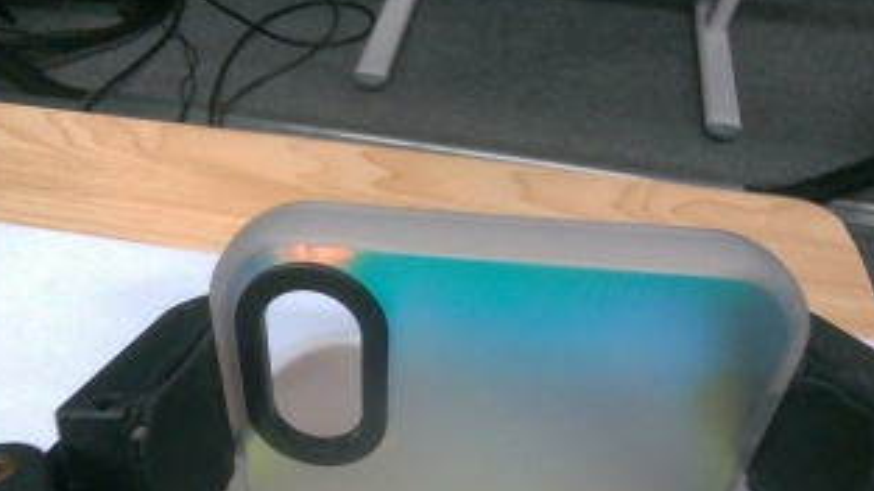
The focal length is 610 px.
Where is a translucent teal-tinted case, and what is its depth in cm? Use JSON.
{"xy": [573, 350], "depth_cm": 7.2}
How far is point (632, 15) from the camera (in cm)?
150.7
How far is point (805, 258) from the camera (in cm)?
28.7
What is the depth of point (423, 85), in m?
1.33
